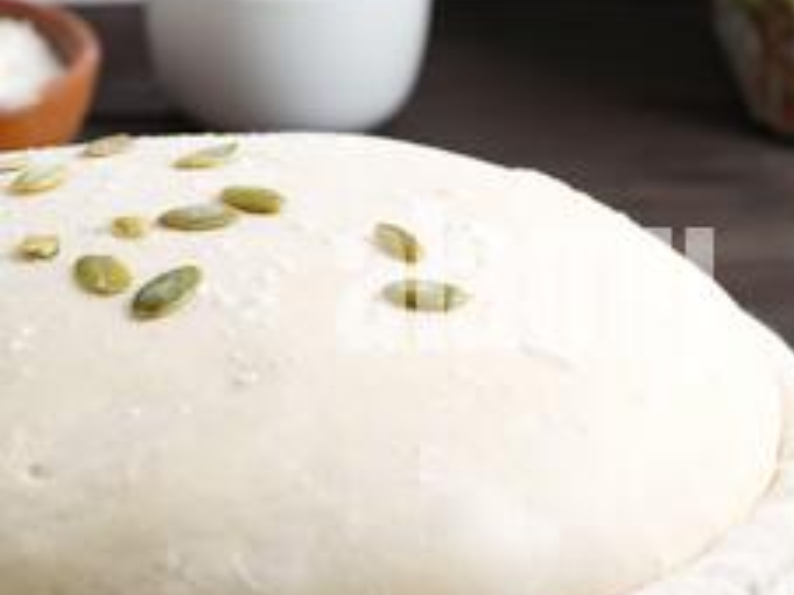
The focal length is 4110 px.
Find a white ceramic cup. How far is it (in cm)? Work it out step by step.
Location: (288, 8)
Edge pixels: (148, 5), (428, 8)
Size in pixels = sqrt((428 - 148)**2 + (8 - 5)**2) = 280 px
True size ~ 8.4 cm
Depth = focal length * true size / size in pixels = 4110 * 8.4 / 280 = 123.3 cm
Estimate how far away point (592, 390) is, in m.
0.89
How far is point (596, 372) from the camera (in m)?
0.89
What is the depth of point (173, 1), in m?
1.23
